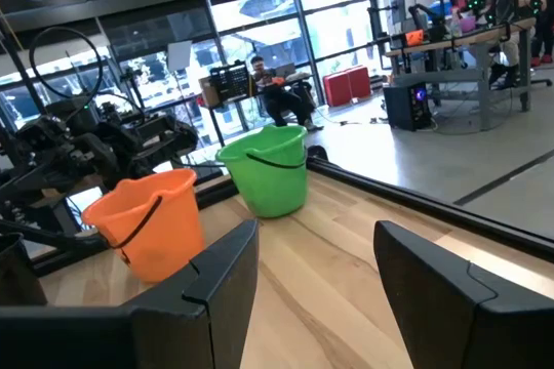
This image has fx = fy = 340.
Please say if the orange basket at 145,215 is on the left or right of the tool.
Left.
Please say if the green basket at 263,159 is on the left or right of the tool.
Left.
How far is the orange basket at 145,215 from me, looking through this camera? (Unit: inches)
Approximately 16.9 inches.
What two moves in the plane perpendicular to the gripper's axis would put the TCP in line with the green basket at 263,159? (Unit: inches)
2.4 inches to the left and 3.7 inches down.
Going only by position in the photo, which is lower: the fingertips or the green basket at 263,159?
The fingertips.
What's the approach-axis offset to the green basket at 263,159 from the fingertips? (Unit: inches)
Approximately 16.0 inches.
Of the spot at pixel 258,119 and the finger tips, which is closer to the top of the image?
The spot at pixel 258,119.
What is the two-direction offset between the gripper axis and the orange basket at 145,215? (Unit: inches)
8.1 inches to the left and 5.3 inches down.
